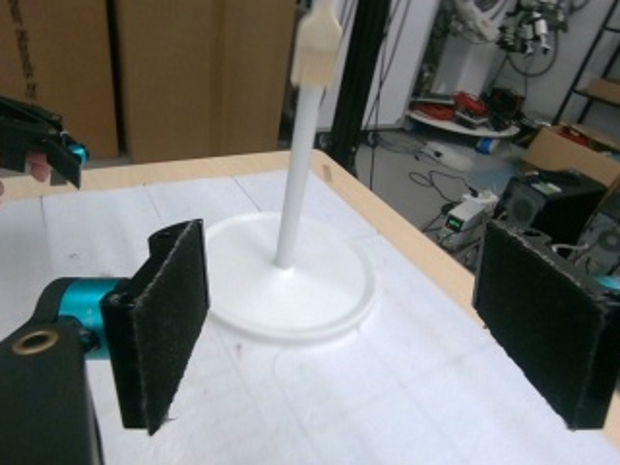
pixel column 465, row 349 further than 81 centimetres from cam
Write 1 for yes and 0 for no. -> 0
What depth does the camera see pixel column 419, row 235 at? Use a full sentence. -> The z-distance from the camera to pixel column 419, row 235 is 59.2 centimetres.
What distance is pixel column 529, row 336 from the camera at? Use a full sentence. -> Pixel column 529, row 336 has a depth from the camera of 8.7 centimetres.
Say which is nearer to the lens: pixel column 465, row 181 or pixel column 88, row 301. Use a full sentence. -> Out of pixel column 465, row 181 and pixel column 88, row 301, closest to the camera is pixel column 88, row 301.
